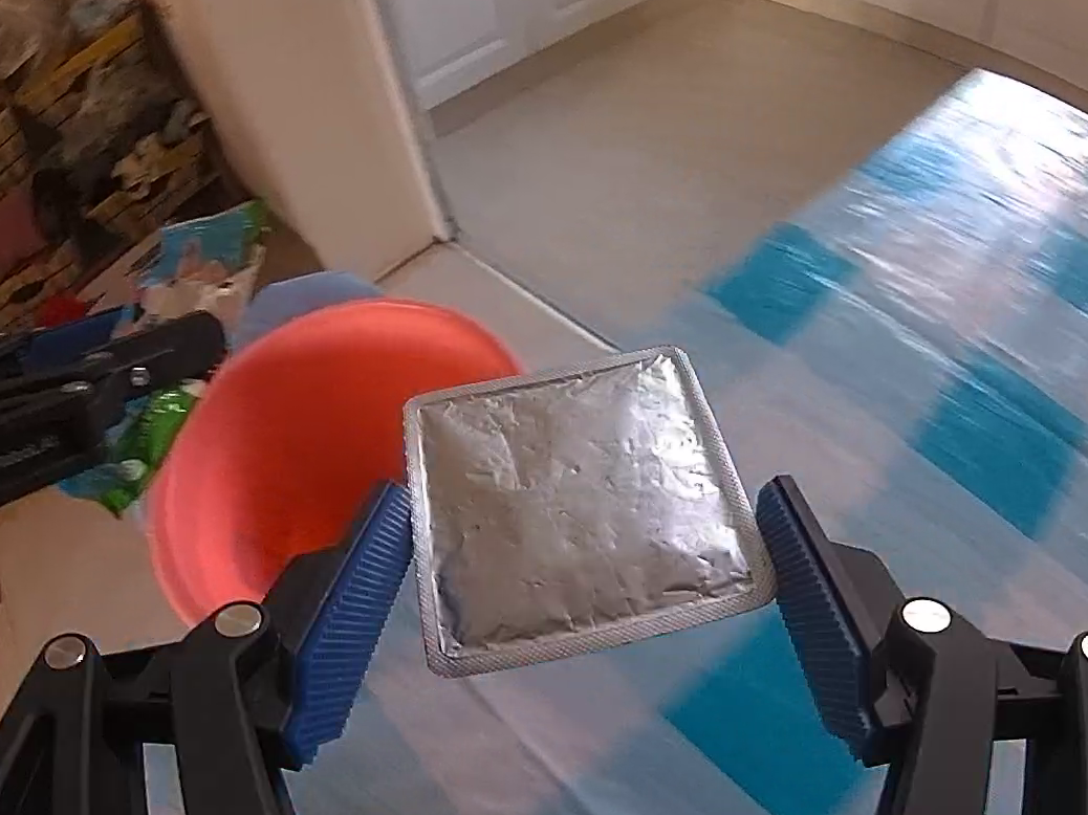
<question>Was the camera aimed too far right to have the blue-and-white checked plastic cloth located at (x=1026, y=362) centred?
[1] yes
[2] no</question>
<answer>2</answer>
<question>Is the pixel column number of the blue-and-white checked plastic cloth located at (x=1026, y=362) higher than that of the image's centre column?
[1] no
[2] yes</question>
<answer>2</answer>
